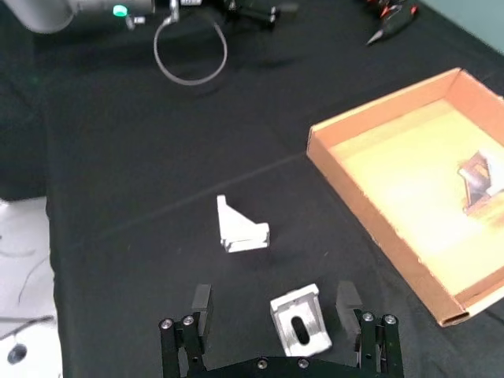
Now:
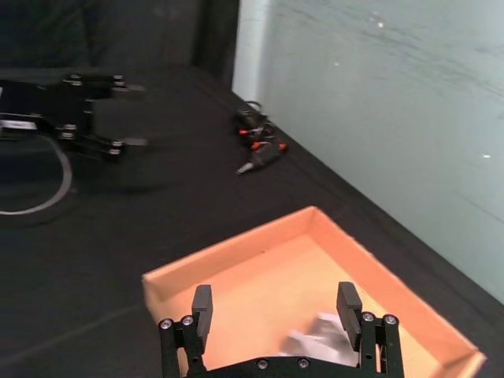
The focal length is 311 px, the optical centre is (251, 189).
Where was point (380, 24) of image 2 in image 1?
out of view
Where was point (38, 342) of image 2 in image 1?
[234, 176]
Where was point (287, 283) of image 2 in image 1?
[426, 141]
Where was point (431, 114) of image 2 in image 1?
out of view
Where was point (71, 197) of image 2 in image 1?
[222, 72]
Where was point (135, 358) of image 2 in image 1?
[307, 190]
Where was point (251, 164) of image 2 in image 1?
[381, 33]
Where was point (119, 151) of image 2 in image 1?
[275, 18]
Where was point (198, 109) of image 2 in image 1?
out of view
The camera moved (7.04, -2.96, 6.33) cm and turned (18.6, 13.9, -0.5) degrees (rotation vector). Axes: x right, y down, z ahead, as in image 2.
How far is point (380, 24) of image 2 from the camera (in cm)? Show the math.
Match in image 1: out of view, so can't triangulate
Depth by eye ≈ 66.8 cm
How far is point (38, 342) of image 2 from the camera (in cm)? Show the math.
Match in image 1: (234, 176)
Lens distortion: small
Corrected for the turn = (234, 176) rotated by (-18.6, -13.9, 0.5) degrees = (152, 281)
Parallax in x = 152 - 38 = 114 px
Pixels from centre = 152 - 251 = -99 px
Depth = (focal length * move right - pixels from centre * move ahead) / parallax = (311 * 7.04 - (-99) * 6.33) / 114 = (2189.44 - (-626.67)) / 114 = 2816.11 / 114 = 24.7 cm
